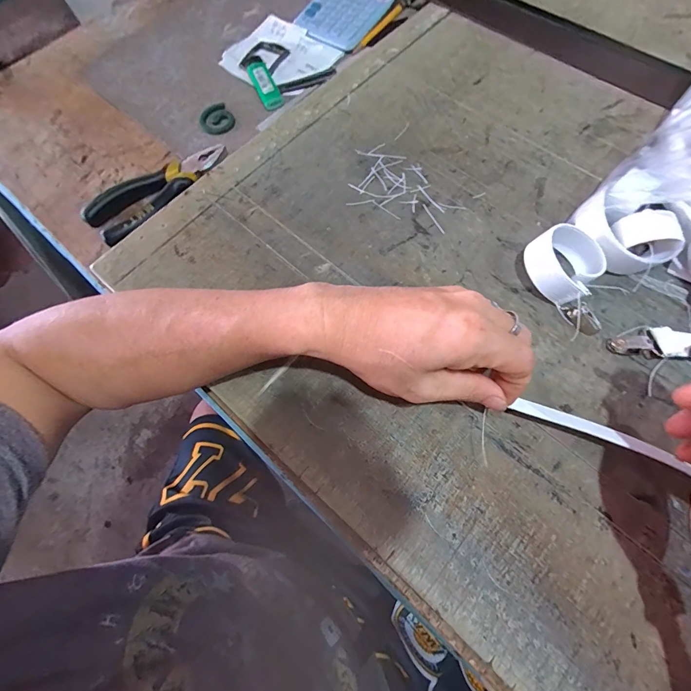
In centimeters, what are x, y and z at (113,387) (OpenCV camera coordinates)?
(-16.3, 2.9, 25.0)

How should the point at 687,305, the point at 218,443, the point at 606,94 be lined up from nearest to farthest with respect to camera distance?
the point at 687,305
the point at 606,94
the point at 218,443

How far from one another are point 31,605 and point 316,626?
24.4 cm

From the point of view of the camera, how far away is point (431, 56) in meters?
0.411

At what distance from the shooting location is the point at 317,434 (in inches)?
10.55

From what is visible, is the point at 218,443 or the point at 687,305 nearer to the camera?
the point at 687,305

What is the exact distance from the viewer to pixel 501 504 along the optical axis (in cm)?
24.5

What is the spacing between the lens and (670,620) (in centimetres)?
21.8

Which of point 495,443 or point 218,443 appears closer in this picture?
point 495,443

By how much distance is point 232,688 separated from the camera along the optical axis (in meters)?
0.238

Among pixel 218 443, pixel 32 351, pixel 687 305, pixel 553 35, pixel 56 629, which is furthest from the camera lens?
pixel 218 443

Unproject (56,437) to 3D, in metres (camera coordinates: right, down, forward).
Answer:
(-0.212, 0.067, 0.260)

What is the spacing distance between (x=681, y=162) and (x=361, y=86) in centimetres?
31.1

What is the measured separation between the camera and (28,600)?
207 mm

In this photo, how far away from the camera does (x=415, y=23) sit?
1.430 ft

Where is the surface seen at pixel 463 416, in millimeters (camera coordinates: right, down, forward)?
(89, 53, 267)

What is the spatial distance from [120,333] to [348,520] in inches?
7.89

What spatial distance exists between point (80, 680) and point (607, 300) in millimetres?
441

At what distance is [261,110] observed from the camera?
0.418 m

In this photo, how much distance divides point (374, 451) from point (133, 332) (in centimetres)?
18.4

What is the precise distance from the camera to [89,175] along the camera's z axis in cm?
39.6

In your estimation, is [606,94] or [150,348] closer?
[150,348]

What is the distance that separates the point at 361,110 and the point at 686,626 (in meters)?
0.495
